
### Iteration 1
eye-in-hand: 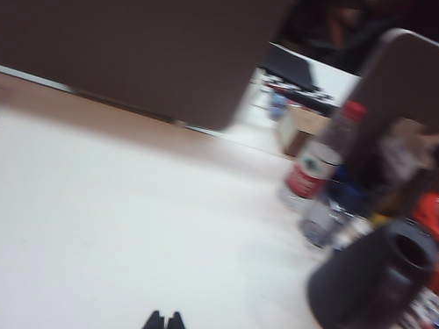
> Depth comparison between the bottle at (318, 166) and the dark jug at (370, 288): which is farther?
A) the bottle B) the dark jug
A) the bottle
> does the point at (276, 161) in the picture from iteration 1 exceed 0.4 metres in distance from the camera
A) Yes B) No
A) Yes

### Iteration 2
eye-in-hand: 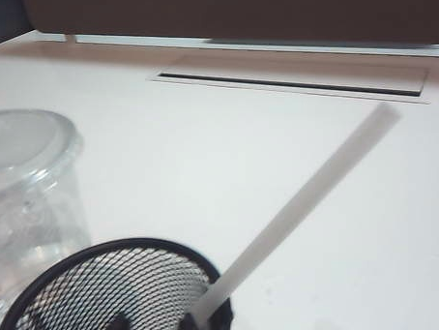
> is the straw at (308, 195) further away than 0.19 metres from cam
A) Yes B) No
A) Yes
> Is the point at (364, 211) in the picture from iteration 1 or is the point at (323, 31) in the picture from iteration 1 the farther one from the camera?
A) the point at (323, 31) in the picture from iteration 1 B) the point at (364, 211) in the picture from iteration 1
A) the point at (323, 31) in the picture from iteration 1
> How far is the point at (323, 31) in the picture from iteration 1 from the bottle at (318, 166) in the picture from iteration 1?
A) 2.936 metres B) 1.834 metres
A) 2.936 metres
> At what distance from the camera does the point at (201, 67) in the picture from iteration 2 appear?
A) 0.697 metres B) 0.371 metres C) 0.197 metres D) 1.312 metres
A) 0.697 metres
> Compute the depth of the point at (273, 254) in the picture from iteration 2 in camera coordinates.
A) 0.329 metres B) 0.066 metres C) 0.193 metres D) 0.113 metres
A) 0.329 metres
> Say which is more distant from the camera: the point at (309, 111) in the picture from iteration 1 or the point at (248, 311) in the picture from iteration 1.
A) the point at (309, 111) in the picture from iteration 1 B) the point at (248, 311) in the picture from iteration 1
A) the point at (309, 111) in the picture from iteration 1
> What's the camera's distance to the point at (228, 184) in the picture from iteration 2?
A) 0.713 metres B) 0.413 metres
B) 0.413 metres
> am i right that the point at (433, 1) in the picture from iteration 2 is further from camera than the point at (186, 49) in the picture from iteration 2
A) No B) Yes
A) No
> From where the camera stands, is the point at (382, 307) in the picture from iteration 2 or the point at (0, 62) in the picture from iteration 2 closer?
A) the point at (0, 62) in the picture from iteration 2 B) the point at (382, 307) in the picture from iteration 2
B) the point at (382, 307) in the picture from iteration 2
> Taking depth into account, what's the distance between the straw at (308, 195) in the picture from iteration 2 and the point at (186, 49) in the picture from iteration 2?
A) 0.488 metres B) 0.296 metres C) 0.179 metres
A) 0.488 metres
